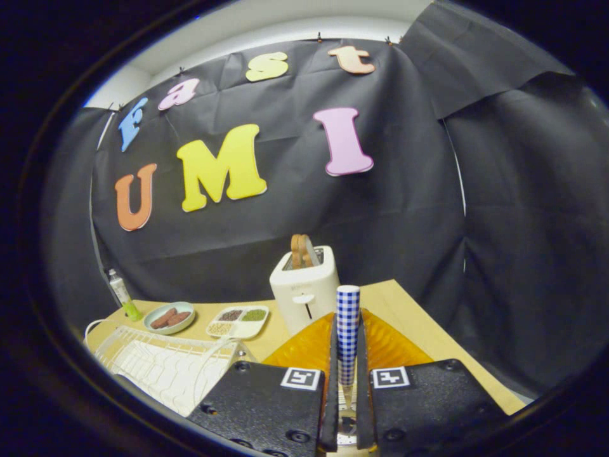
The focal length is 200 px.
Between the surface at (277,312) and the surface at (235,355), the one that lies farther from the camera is the surface at (277,312).
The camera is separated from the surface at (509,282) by 37.3 cm.
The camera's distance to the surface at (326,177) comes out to 65.4 cm.
